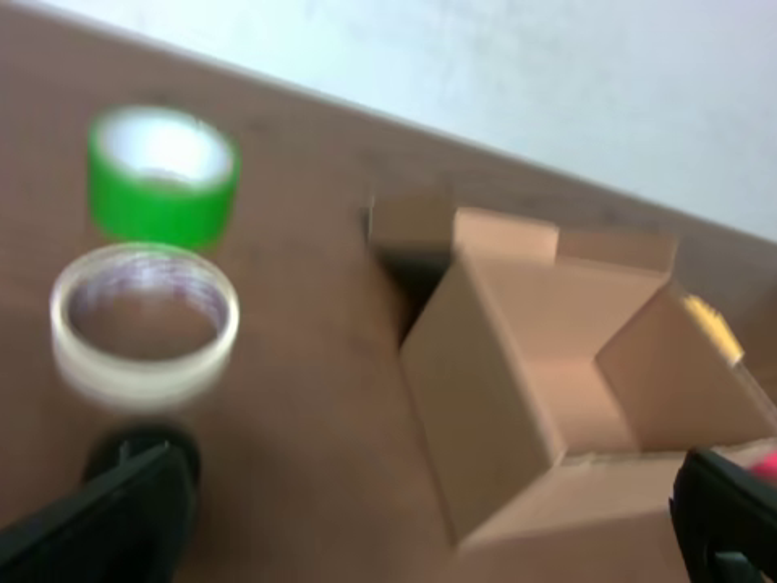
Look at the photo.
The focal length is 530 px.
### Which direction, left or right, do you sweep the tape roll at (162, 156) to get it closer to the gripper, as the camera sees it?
Right

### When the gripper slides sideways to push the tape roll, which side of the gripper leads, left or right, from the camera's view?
Left

